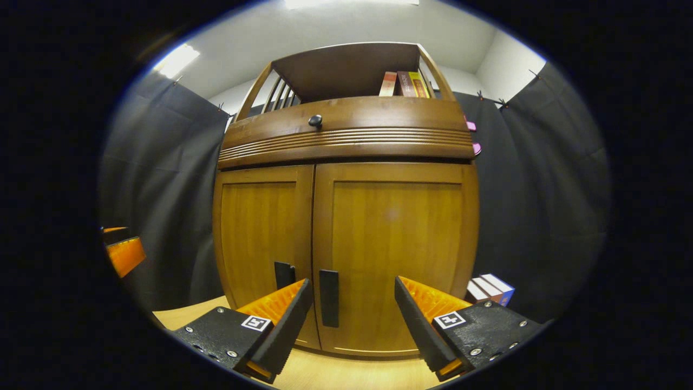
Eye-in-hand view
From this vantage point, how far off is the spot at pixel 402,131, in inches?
Approximately 10.7 in.
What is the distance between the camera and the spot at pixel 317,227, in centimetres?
Approximately 28.8 cm.
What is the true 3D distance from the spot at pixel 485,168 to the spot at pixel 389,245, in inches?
Estimated: 31.8 in.
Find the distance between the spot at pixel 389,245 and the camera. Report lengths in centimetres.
26.2 cm or so.
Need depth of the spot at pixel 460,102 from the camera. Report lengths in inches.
29.0 in.
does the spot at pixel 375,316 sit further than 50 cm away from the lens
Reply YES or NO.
NO.
